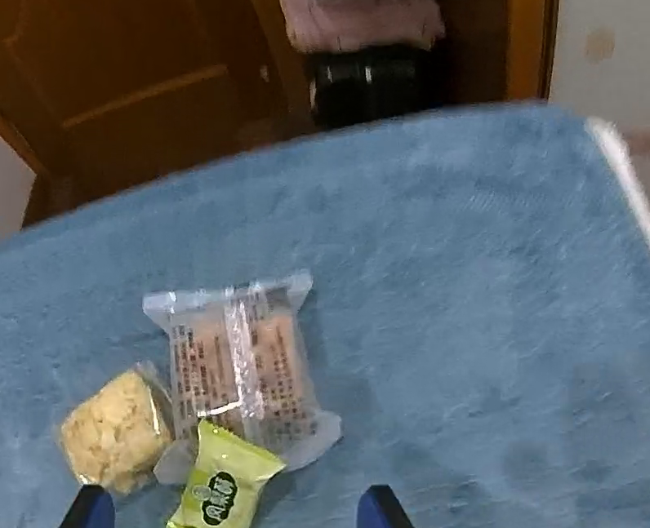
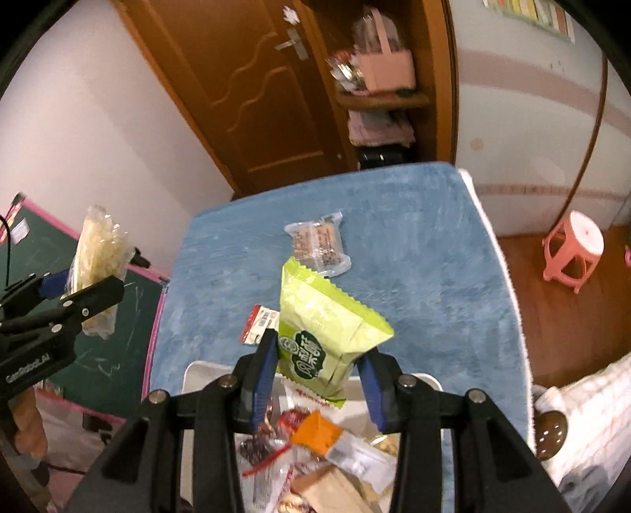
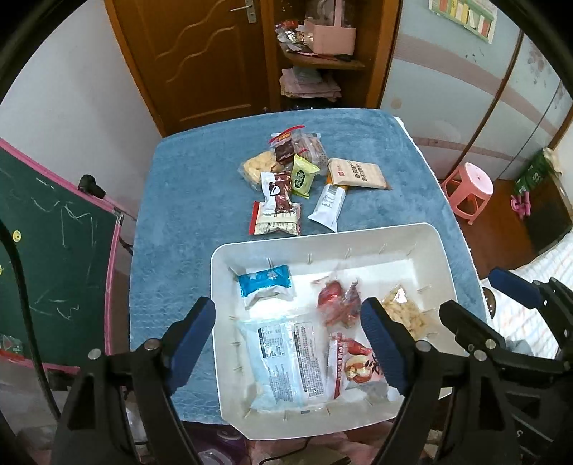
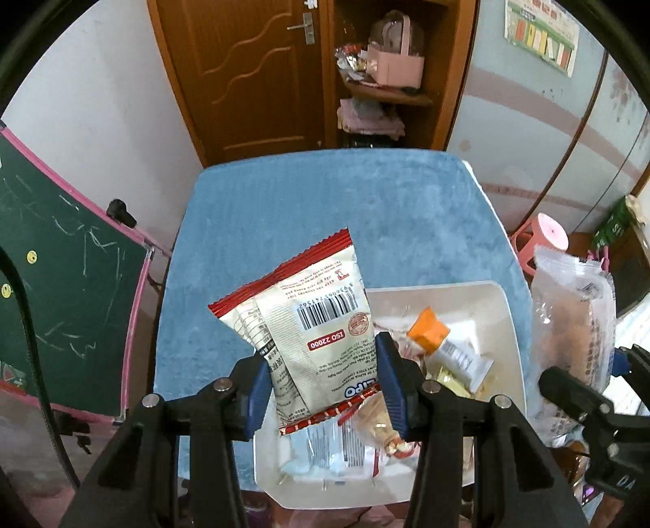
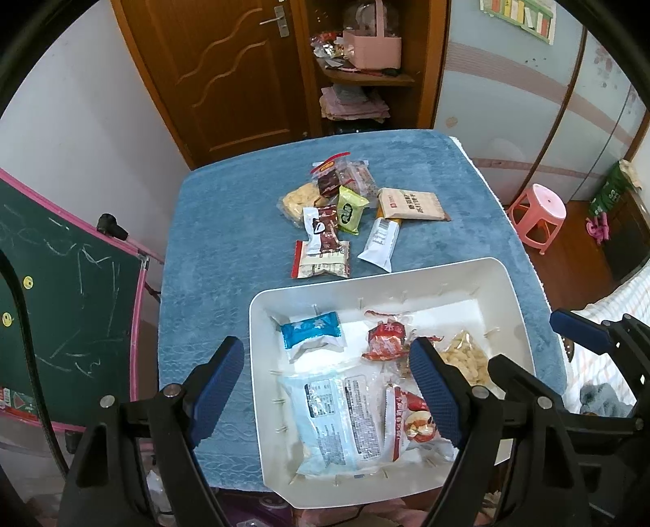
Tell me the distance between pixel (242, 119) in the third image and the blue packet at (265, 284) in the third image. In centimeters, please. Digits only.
43.6
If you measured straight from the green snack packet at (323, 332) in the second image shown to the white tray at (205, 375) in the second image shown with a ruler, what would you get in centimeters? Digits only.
28.8
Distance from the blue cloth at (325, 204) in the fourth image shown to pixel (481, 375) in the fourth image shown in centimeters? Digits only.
38.5
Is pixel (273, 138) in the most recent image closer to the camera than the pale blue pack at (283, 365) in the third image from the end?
No
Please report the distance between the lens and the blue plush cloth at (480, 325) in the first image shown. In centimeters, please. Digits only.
29.3
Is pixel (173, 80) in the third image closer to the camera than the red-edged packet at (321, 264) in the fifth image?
No
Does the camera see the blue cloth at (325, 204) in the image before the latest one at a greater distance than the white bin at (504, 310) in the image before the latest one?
Yes
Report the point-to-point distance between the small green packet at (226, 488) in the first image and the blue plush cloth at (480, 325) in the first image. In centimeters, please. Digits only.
17.5
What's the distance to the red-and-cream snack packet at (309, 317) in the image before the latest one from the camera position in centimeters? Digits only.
10.0
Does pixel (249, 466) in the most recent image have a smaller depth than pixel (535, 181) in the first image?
Yes
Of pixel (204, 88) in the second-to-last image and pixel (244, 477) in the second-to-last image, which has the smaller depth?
pixel (244, 477) in the second-to-last image
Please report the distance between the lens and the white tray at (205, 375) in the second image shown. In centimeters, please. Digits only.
29.7
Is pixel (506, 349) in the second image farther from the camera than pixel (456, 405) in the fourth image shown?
Yes
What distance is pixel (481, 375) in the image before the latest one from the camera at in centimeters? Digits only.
25.2
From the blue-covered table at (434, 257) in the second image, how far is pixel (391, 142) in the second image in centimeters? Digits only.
75.4
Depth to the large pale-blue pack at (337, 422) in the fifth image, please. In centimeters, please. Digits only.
24.6
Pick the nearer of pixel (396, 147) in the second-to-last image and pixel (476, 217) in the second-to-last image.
pixel (476, 217) in the second-to-last image
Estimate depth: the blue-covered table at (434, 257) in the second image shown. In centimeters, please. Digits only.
34.0
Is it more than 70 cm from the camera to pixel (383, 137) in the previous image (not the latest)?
Yes
